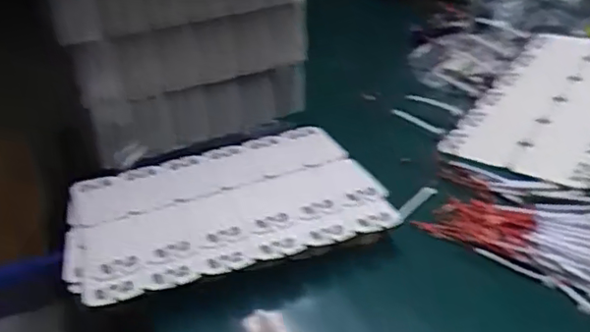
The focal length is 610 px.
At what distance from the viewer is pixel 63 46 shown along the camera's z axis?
0.666 m

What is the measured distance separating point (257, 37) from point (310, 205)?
0.252m

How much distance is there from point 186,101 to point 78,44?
0.457 ft

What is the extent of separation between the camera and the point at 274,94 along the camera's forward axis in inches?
31.80

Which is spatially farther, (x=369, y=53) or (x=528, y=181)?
(x=369, y=53)

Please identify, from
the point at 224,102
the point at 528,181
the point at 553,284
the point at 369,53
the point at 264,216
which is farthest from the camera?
the point at 369,53

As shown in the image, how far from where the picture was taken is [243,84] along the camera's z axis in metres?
0.772

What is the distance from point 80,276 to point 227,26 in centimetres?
34.2

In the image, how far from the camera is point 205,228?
584mm

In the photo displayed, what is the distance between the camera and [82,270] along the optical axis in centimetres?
55.2

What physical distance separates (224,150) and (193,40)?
14.0 cm

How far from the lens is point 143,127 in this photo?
0.764m

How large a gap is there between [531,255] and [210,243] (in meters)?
0.295

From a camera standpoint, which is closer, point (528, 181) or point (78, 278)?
point (78, 278)

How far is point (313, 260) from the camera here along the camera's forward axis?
567 millimetres

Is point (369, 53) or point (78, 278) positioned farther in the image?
point (369, 53)

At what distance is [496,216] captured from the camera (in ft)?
1.988

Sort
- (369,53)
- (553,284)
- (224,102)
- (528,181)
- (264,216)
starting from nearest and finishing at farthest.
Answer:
(553,284) < (264,216) < (528,181) < (224,102) < (369,53)

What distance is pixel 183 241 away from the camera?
569 mm

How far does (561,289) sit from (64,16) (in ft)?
1.777

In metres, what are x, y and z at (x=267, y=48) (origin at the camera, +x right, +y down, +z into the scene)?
(-0.034, -0.148, 0.775)

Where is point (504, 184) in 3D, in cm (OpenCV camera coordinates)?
(23.0, 2.0, 67.2)

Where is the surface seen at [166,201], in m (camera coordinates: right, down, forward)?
(-0.132, 0.037, 0.632)
